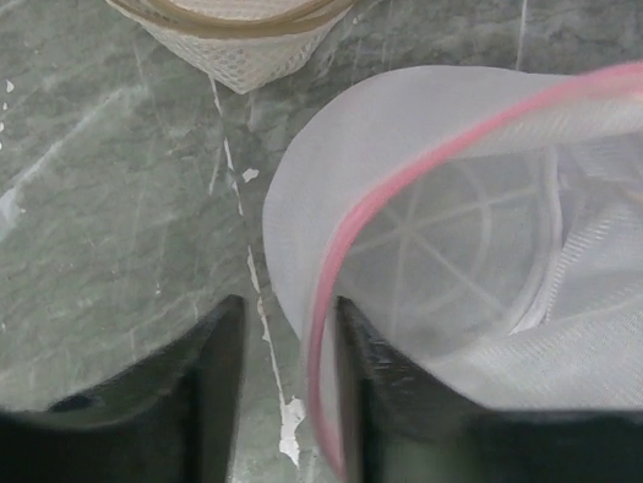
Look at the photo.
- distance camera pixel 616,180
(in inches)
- 7.7 inches
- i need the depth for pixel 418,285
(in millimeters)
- 226 millimeters
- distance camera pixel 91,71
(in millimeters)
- 269 millimeters
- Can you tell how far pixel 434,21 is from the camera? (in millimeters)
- 302 millimeters
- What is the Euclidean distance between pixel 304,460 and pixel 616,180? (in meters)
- 0.194 meters
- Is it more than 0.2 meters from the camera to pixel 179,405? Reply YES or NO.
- NO
